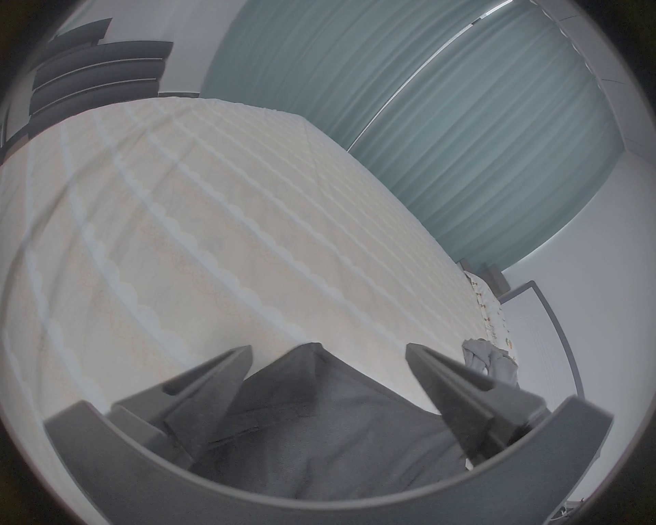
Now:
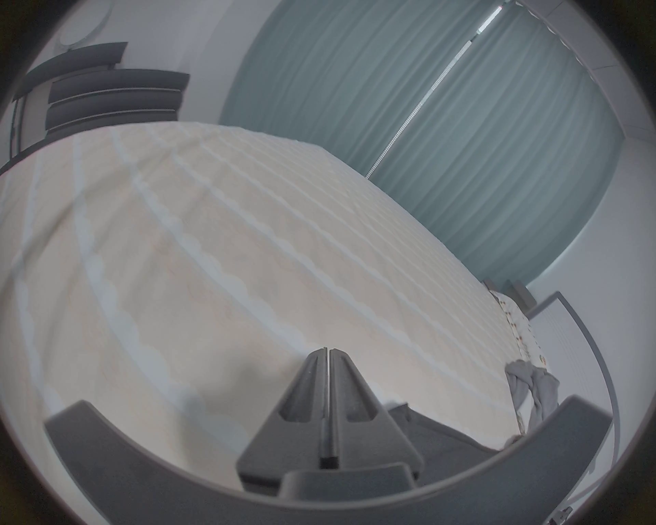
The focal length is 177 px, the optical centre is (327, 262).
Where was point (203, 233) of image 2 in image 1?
[168, 202]
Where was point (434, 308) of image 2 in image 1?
[383, 275]
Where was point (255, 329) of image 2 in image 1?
[199, 272]
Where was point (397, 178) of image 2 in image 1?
[379, 152]
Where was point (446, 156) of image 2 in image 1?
[430, 135]
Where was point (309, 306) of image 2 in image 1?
[247, 259]
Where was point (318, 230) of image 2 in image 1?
[271, 198]
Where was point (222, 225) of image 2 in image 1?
[183, 195]
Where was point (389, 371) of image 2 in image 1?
[314, 319]
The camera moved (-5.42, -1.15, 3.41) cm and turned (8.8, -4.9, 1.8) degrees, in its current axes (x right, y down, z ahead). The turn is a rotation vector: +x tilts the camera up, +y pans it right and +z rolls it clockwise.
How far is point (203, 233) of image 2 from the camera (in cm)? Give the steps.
Match in image 1: (168, 202)
Lens distortion: too large to triangulate
Depth by eye ~ 14.0 cm
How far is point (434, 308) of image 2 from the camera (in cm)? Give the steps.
Match in image 1: (383, 275)
Lens distortion: too large to triangulate
Depth by eye ~ 28.3 cm
